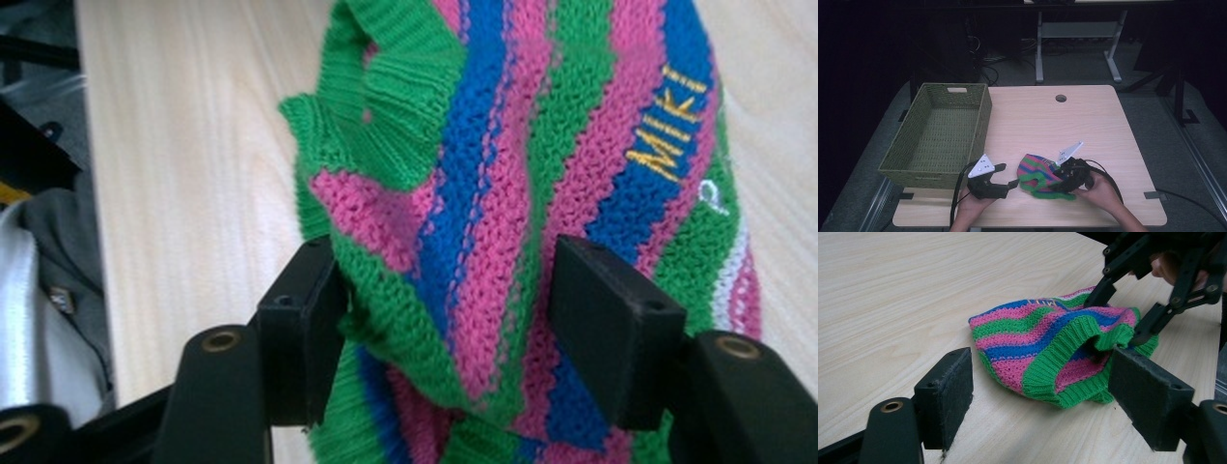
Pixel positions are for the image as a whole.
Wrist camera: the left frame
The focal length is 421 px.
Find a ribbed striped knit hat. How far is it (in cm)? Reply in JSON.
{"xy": [521, 182], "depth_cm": 8.6}
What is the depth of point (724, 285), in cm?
9.2
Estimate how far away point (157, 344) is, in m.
0.146
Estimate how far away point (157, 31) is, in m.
0.196
